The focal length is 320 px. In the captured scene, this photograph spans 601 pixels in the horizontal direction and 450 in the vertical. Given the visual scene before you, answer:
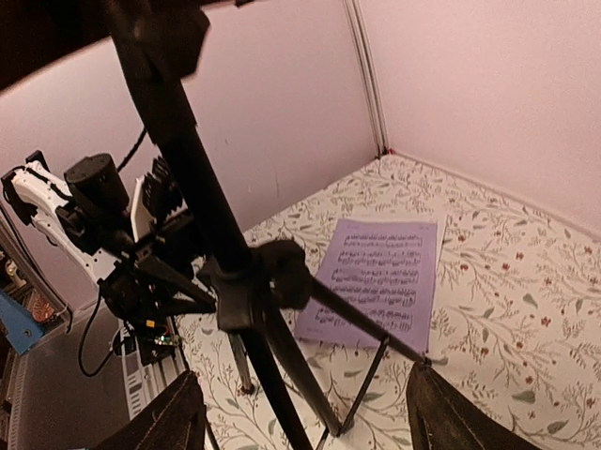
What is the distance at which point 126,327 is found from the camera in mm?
557

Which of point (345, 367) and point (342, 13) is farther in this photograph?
point (342, 13)

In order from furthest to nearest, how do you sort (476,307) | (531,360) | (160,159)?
(476,307) → (531,360) → (160,159)

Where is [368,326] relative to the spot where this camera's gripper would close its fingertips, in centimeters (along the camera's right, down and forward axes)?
(5.6, 3.7, 16.8)

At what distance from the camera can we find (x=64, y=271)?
0.643 metres

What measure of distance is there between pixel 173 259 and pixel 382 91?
0.762 meters

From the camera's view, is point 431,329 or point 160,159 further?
point 431,329

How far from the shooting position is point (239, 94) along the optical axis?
70.8cm

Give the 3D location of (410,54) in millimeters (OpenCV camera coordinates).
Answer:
(266, -411, 676)

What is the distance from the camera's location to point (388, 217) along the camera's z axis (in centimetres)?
66.1

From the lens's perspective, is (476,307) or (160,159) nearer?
(160,159)

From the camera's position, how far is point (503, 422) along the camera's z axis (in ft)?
0.913

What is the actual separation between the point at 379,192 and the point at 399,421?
53.0 centimetres

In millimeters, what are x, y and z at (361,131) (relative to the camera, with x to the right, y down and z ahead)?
(178, -274, 923)

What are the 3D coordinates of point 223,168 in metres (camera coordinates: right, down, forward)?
(-0.192, -0.136, 0.767)

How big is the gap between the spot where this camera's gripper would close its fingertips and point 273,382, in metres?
0.085

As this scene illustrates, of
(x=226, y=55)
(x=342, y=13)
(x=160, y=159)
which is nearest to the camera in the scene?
(x=160, y=159)

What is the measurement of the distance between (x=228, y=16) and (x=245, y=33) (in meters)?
0.058

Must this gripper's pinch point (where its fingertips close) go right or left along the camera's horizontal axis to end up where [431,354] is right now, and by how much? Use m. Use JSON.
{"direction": "right", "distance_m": 0.177}

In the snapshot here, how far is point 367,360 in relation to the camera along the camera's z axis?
0.417 m

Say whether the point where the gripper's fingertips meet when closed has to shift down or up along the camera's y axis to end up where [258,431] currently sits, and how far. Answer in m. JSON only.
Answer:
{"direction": "down", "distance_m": 0.228}

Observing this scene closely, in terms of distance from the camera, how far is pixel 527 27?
39.4 cm

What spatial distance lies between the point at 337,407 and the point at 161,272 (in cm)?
28.3

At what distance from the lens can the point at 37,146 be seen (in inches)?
20.43

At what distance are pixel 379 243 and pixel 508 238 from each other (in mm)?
252

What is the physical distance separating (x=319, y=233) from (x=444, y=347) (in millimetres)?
367

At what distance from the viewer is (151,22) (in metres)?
0.087
